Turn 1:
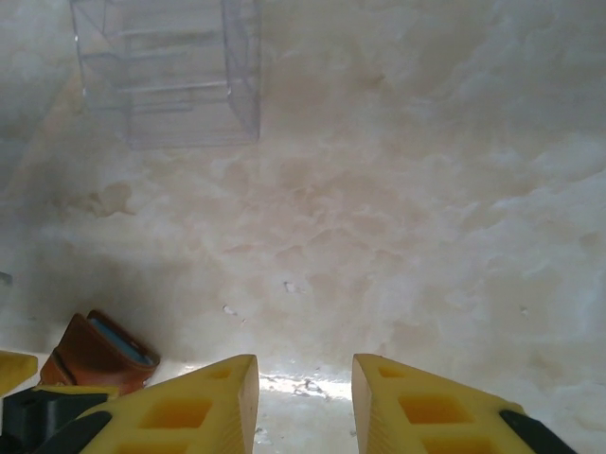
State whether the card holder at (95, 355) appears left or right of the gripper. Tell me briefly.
Left!
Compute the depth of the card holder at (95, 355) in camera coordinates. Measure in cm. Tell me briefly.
Approximately 27.6 cm.
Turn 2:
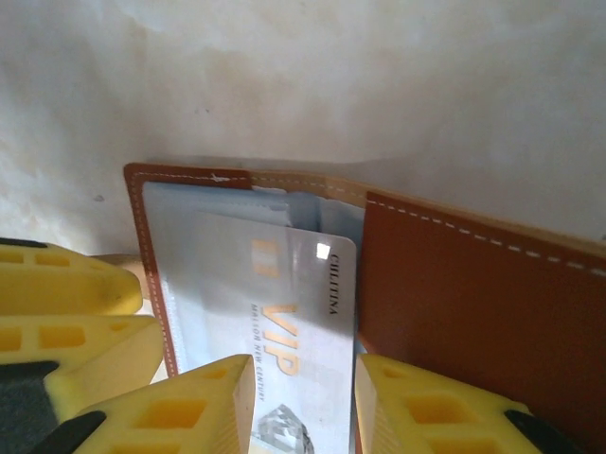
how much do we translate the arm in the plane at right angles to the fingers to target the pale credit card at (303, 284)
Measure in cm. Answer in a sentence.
Shift 0.0 cm left and 1.3 cm up.
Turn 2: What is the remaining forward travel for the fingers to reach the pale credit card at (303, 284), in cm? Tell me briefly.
About 1.9 cm.
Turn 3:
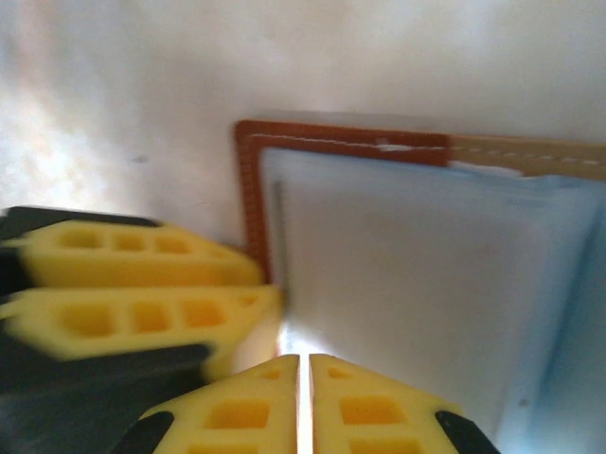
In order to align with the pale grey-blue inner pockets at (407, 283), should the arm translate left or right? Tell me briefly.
The pale grey-blue inner pockets at (407, 283)? right.
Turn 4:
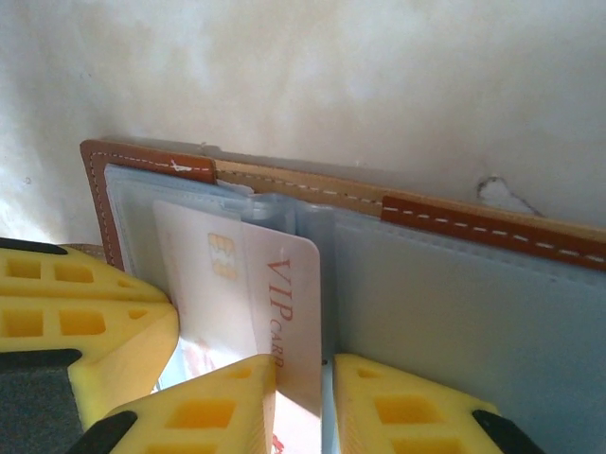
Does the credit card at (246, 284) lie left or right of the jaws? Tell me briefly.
Left, no doubt.
